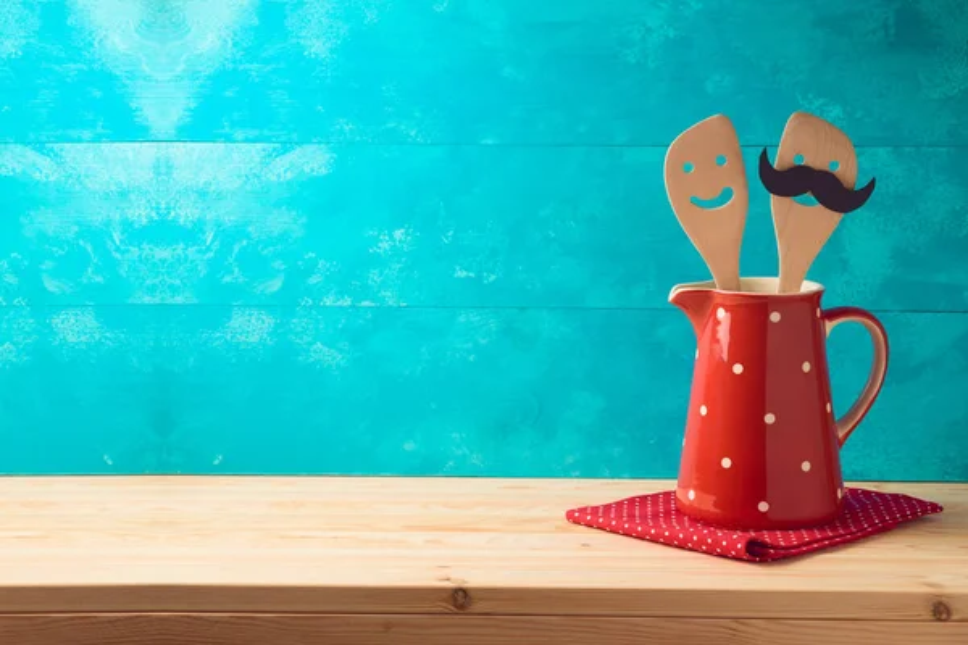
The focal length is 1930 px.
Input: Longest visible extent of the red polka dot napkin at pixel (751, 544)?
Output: Approximately 0.29 metres.
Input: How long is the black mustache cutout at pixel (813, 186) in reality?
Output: Approximately 0.09 metres.
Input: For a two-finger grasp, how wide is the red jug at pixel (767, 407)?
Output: Approximately 0.19 metres.
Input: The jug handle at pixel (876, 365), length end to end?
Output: Approximately 0.11 metres.
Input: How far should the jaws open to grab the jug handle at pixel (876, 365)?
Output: Approximately 0.05 metres.
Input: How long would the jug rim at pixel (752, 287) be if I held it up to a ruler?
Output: Approximately 0.12 metres.
